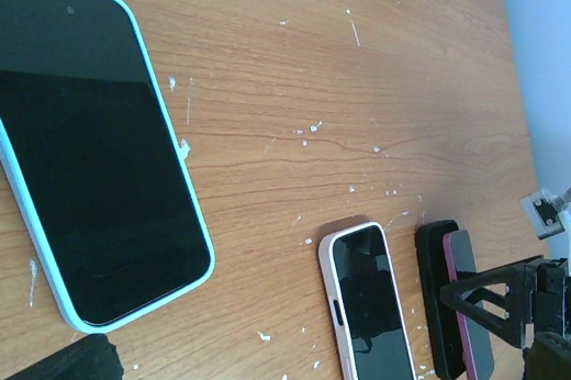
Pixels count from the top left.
(1) Figure out the distance from the fingertips to the glossy case near (4, 152). A rough figure will do. Spell it out.
Solution: fifteen centimetres
(2) Compared with the jaws, is the black phone case near (444, 331) on the left or the right?
Solution: right
(3) remaining gripper advance to the purple-rimmed phone? A rough figure will do. Spell it out.
Solution: twenty-four centimetres
(4) How much farther forward along the gripper's axis is the black phone case near (444, 331) than the fingertips? A rough figure will do. Spell it out.
Solution: twenty-five centimetres
(5) The purple-rimmed phone, left of the hand or right of it?
Solution: right
